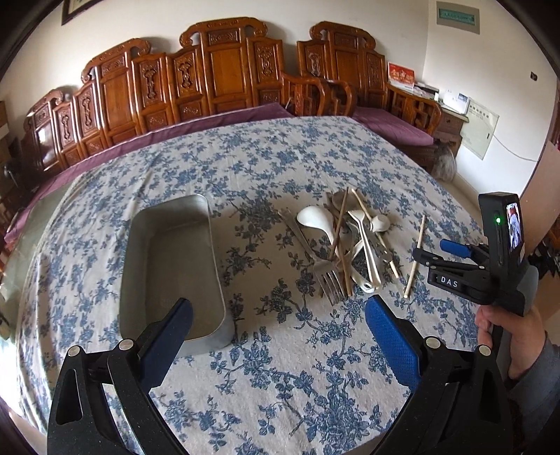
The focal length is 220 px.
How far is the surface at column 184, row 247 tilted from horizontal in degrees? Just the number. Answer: 2
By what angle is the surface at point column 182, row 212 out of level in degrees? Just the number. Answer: 85
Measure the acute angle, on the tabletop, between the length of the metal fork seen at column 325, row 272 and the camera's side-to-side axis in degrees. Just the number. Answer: 67
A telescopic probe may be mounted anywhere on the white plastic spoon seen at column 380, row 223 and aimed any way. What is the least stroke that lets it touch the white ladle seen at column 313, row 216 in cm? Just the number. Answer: 5.8
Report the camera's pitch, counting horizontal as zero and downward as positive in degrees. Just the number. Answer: 47
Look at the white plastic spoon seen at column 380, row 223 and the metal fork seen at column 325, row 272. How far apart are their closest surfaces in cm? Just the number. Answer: 8.8
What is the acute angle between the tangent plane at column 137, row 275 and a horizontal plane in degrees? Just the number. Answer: 87
